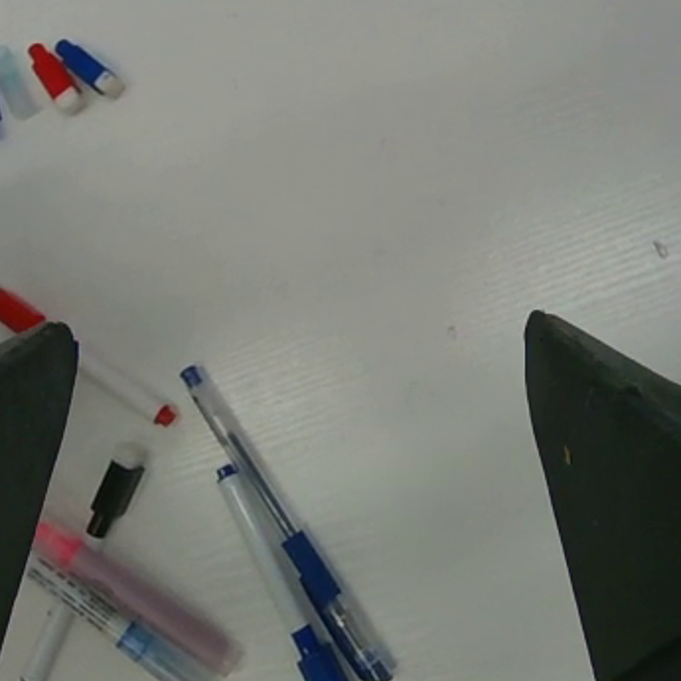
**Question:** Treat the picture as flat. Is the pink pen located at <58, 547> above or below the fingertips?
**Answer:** In the picture, the pink pen located at <58, 547> is below the fingertips.

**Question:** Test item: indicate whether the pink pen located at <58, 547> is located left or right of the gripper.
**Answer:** Left, I think.

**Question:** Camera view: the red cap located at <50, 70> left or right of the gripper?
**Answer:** The red cap located at <50, 70>? left.

